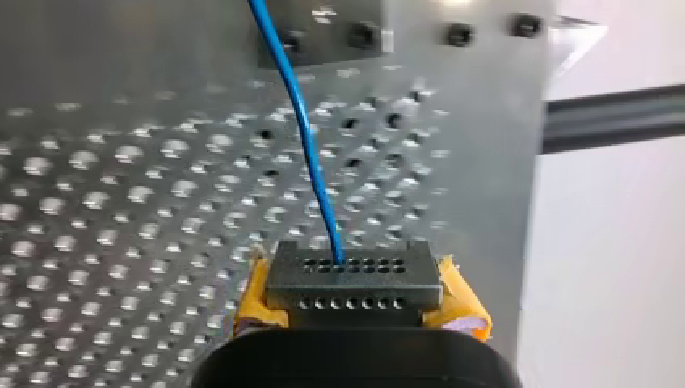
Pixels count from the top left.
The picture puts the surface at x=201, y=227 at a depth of 23.9 cm.
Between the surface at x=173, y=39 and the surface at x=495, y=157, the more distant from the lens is the surface at x=495, y=157.
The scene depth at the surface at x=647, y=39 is 26.4 cm.
